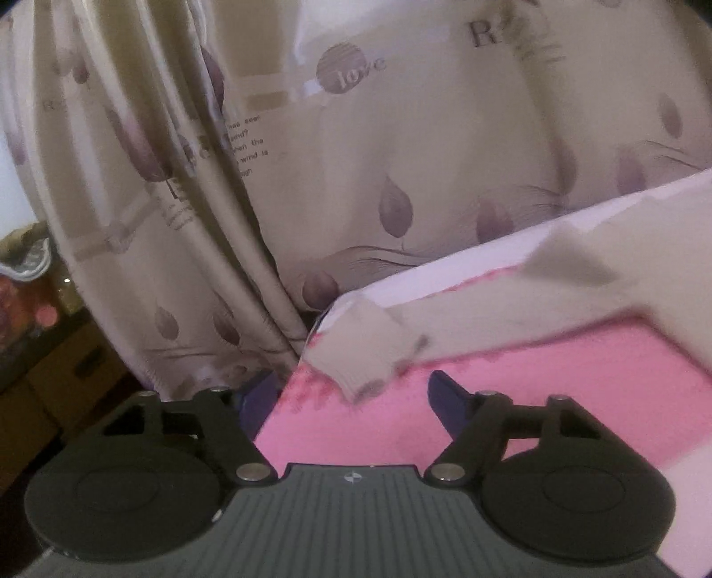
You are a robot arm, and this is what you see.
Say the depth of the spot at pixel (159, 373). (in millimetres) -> Somewhere near 618 mm.
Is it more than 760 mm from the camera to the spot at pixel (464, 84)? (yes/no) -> no
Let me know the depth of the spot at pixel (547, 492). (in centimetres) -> 4.8 cm or so.
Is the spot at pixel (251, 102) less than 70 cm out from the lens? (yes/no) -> yes
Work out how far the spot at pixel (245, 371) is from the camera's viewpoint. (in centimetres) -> 67.6 cm from the camera.
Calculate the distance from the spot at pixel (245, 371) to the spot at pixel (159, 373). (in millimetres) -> Looks like 195 mm.
